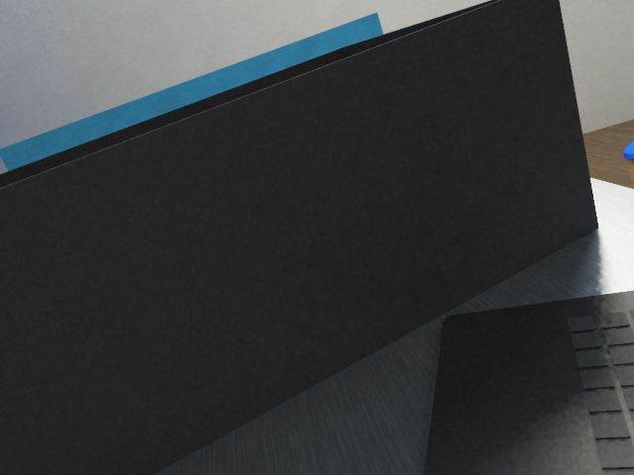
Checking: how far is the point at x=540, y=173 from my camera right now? The point at x=540, y=173 sits about 457 mm away.
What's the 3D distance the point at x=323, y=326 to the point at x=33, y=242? Roughly 206 mm in a straight line.
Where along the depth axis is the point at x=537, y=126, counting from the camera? The point at x=537, y=126 sits about 446 mm away.
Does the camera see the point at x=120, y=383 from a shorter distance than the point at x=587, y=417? no
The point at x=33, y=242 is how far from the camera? Roughly 324 mm.
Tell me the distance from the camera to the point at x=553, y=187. It's about 465 mm away.
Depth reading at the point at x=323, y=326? About 409 mm.
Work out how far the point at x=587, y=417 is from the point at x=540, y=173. Around 233 mm, point to point.
